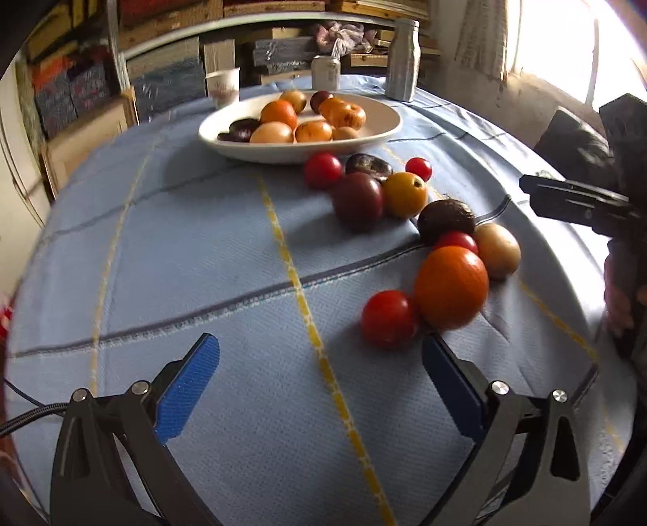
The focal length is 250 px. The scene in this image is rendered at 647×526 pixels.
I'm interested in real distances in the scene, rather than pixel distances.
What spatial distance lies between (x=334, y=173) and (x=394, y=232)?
0.070 metres

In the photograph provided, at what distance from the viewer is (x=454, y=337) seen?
12.7cm

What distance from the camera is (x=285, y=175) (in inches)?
9.06

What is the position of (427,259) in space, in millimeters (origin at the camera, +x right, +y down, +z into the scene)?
(55, -3, 119)

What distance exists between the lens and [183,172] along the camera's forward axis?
0.247m

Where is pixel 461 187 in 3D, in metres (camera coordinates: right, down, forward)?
(0.153, -0.086, 0.229)

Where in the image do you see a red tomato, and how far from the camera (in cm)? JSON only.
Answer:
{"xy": [388, 319], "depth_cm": 11.5}

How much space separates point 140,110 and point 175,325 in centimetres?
139.5

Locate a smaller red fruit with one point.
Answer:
(459, 241)

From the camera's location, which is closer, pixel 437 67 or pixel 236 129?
pixel 236 129

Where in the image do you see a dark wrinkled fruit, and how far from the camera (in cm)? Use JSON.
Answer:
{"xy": [445, 219], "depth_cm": 15.1}

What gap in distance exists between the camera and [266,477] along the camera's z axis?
8.3 cm

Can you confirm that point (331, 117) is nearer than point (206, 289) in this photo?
No

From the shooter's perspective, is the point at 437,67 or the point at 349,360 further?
the point at 437,67

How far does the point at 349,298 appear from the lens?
14.8 centimetres

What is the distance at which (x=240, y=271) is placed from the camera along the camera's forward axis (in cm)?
16.0

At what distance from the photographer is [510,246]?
0.137 meters

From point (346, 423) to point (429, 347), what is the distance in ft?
0.176

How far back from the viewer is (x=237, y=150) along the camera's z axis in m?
0.200

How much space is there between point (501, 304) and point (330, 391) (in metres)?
0.127

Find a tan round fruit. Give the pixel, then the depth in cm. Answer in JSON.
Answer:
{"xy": [497, 250], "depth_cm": 13.6}
